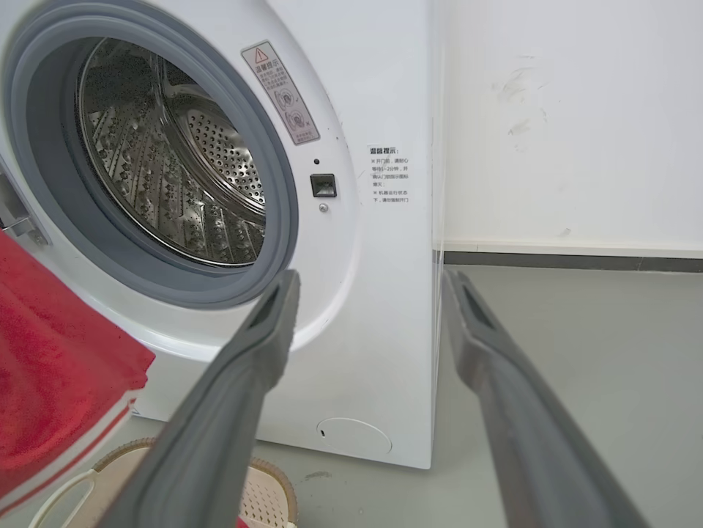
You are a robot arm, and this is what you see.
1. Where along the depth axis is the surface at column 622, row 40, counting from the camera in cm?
~63.6 cm
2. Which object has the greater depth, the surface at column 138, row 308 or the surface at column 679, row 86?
the surface at column 679, row 86
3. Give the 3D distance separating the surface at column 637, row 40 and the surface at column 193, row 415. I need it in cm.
~91.2 cm
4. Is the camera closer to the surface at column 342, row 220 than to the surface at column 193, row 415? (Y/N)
N
